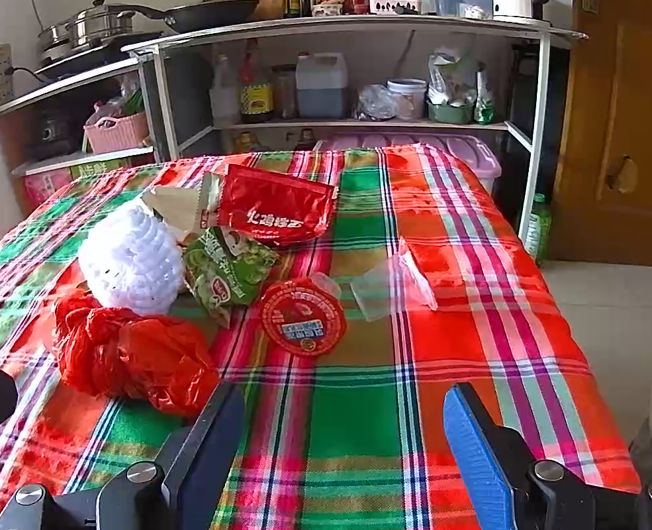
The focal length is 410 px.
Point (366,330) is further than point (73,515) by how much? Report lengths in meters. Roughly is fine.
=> Around 0.18 m.
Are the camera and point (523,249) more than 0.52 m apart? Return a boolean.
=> False
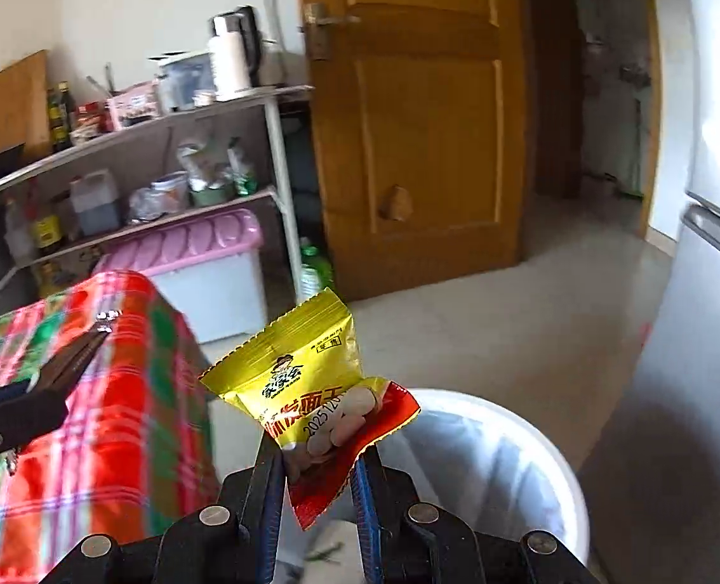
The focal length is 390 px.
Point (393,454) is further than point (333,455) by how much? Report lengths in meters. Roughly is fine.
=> Around 0.24 m.
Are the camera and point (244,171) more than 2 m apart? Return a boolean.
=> False
